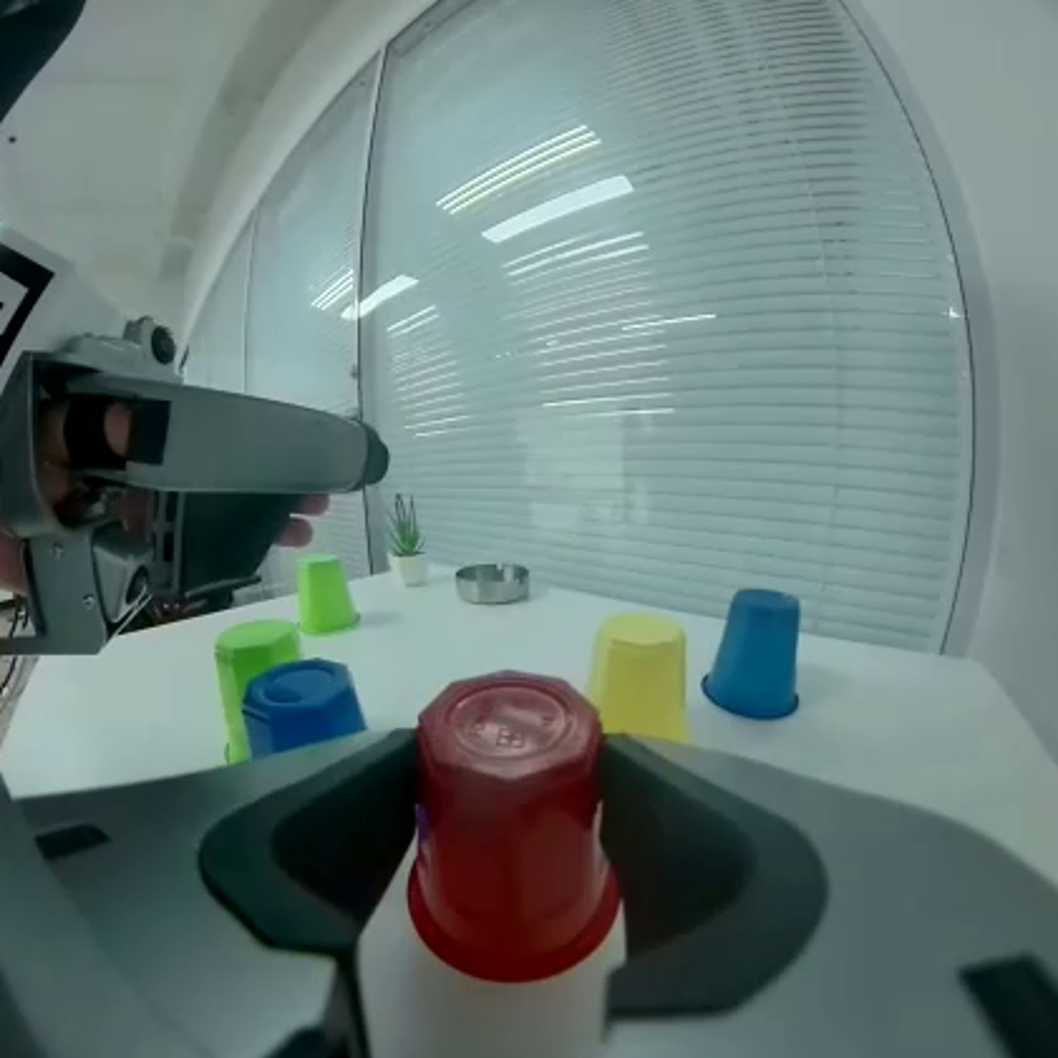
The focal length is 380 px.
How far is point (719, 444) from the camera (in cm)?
42.0
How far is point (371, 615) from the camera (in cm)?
42.9
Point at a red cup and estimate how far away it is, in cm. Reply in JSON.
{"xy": [510, 822], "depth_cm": 7.3}
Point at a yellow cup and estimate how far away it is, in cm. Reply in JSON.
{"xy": [641, 676], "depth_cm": 17.9}
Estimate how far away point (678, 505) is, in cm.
46.3
